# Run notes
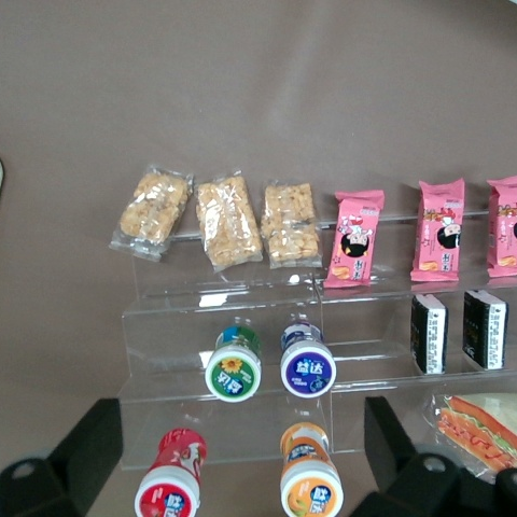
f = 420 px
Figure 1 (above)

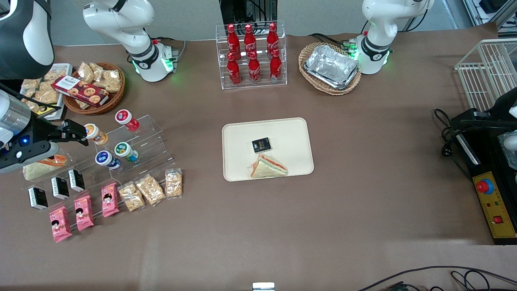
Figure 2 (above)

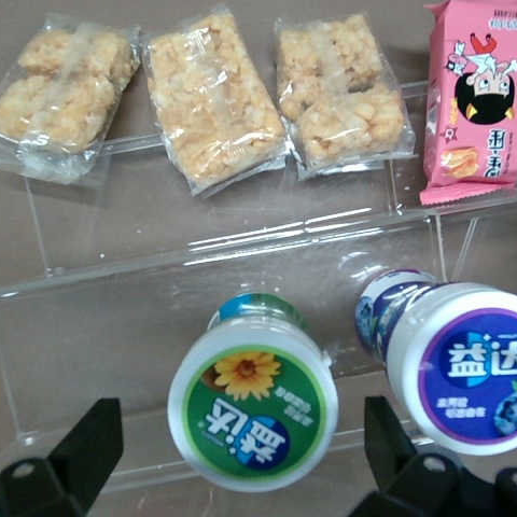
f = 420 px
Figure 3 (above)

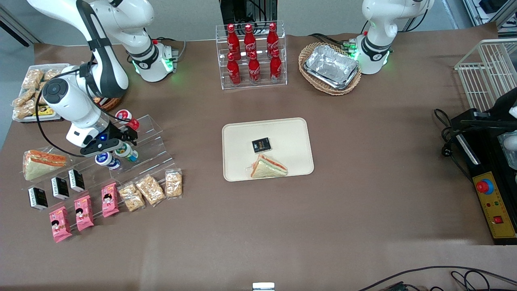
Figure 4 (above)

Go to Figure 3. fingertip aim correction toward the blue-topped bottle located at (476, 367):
7.4 centimetres to the right / 2.2 centimetres up.
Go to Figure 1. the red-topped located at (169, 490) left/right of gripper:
Left.
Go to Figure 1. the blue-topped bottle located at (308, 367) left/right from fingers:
4.4 centimetres to the right.
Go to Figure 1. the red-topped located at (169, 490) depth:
35.9 centimetres.
